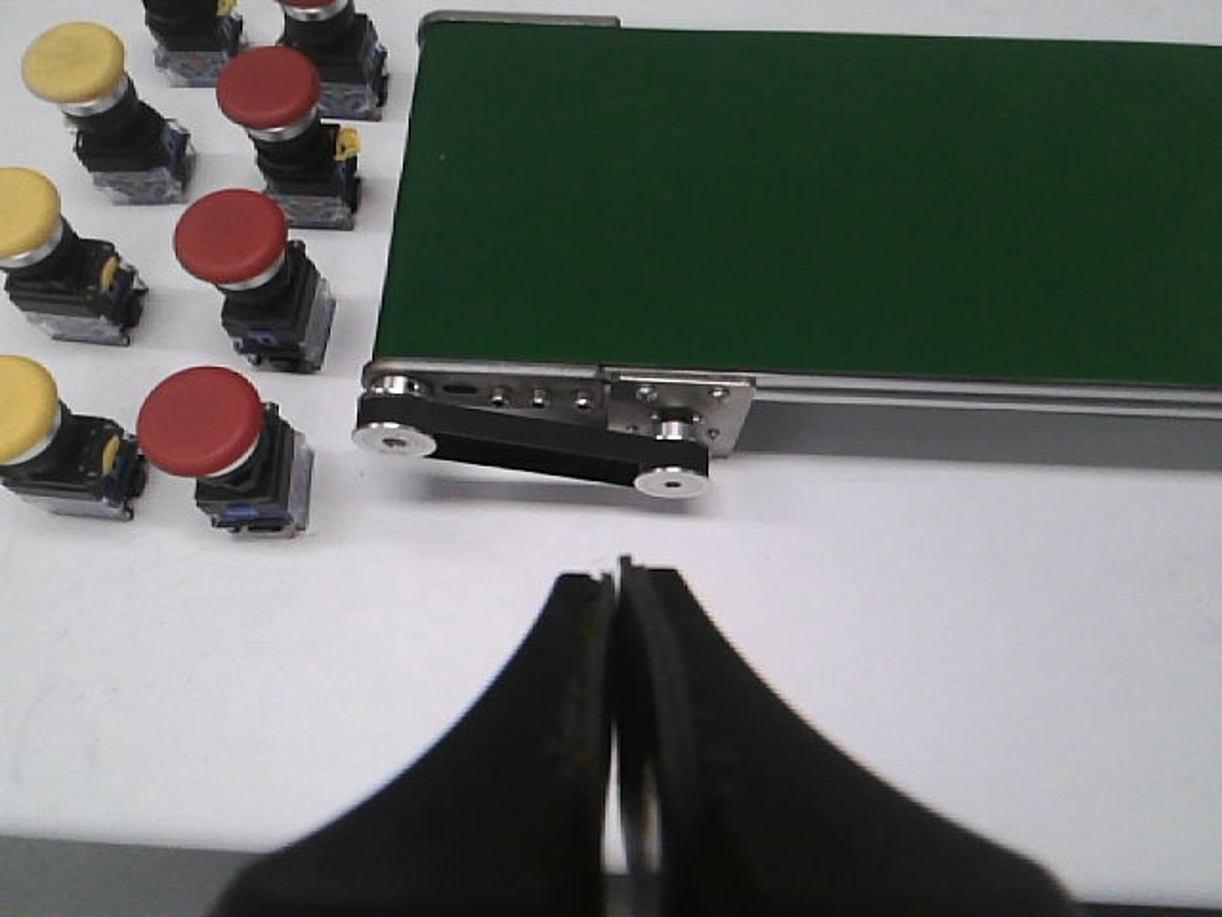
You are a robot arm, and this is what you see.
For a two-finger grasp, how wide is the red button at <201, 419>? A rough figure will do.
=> approximately 4 cm
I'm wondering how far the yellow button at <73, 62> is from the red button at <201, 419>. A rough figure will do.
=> approximately 16 cm
